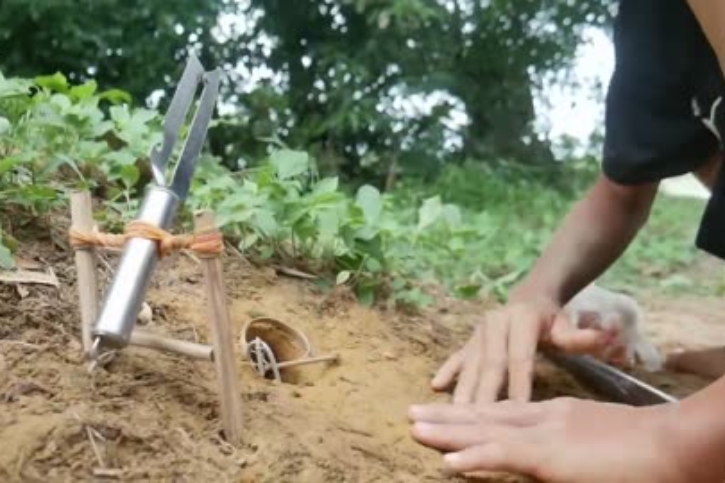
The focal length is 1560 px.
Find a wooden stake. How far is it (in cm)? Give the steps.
Position in the image: (221, 337)
Endpoints: (204, 211), (237, 444)
Size in pixels = sqrt((237 - 204)^2 + (444 - 211)^2) = 235 px
Physical size ≈ 16.2 cm
Depth = focal length * physical size / size in pixels = 1560 * 16.2 / 235 = 107.5 cm
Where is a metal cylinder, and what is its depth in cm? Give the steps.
Position in the image: (135, 272)
Endpoints: (106, 346), (165, 188)
Size in pixels = sqrt((165 - 106)^2 + (346 - 188)^2) = 169 px
Physical size ≈ 11.0 cm
Depth = focal length * physical size / size in pixels = 1560 * 11.0 / 169 = 101.5 cm
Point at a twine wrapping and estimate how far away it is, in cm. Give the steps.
Position in the image: (151, 233)
Endpoints: (68, 235), (222, 244)
Size in pixels = sqrt((222 - 68)^2 + (244 - 235)^2) = 154 px
Physical size ≈ 10.4 cm
Depth = focal length * physical size / size in pixels = 1560 * 10.4 / 154 = 105.4 cm
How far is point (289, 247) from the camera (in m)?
1.543
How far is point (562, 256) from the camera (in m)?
1.581
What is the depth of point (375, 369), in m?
1.361
